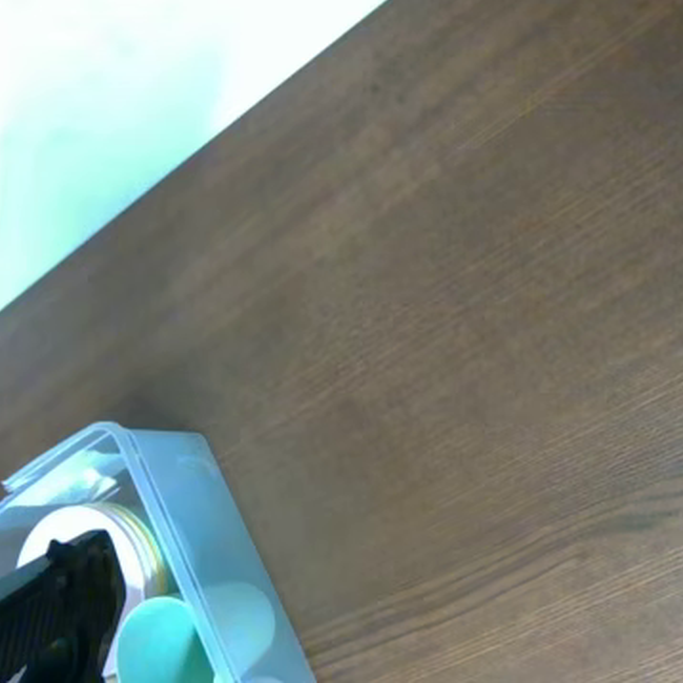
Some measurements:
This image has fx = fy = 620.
### What forward distance along the tool axis separates the fingertips from the container at (142,470)?
25.3 centimetres

### Sideways move to line up with the container at (142,470), please.
left: 18.0 centimetres

